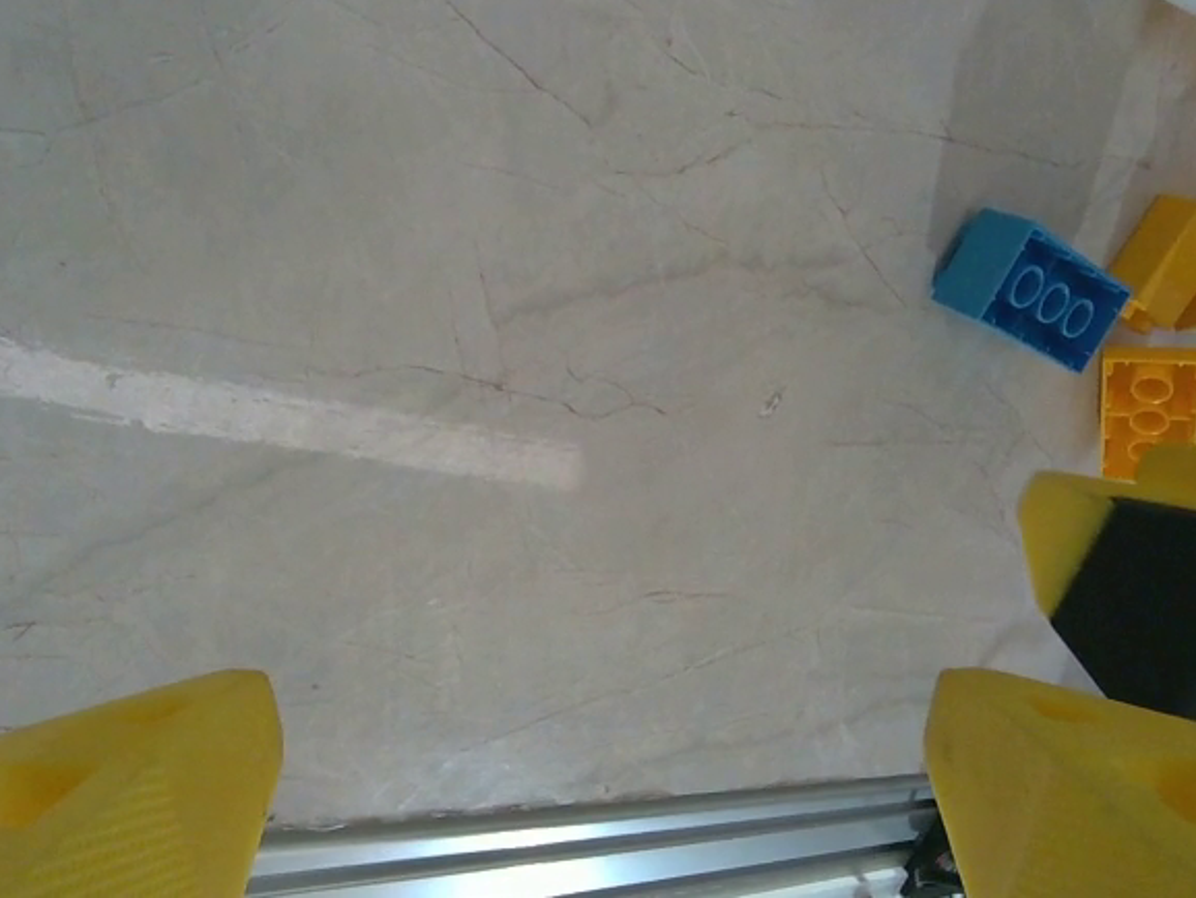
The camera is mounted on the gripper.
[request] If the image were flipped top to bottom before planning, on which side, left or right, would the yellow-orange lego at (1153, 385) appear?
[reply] right
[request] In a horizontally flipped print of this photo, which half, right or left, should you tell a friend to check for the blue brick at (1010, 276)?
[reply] left
